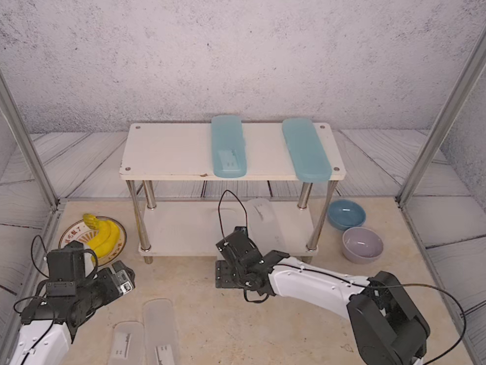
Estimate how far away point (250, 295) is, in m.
1.005
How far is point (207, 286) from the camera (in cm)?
102.6
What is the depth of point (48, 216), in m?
1.260
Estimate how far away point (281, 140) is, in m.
0.887
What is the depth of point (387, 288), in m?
0.540
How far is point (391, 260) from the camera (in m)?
1.081
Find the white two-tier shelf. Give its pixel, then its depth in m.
(179, 207), 1.127 m
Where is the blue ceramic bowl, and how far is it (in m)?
(343, 214), 1.169 m
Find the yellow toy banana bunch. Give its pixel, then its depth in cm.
(104, 238), 106.5 cm
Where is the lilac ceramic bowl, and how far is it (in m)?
(360, 245), 1.081 m
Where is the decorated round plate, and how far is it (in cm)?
(77, 231), 114.5 cm
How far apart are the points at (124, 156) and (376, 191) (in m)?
0.867
